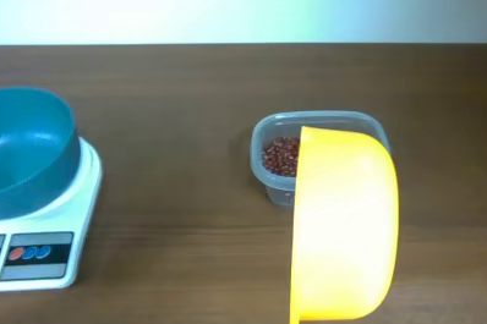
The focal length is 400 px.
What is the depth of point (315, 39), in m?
0.73
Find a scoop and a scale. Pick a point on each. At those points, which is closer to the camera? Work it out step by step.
Scoop: pixel (346, 217), depth ≈ 10.2 cm
Scale: pixel (6, 254), depth ≈ 42.6 cm
Compare the depths: 10.2 < 42.6
Closer: scoop
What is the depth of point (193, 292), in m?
0.43
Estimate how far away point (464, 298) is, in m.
0.43
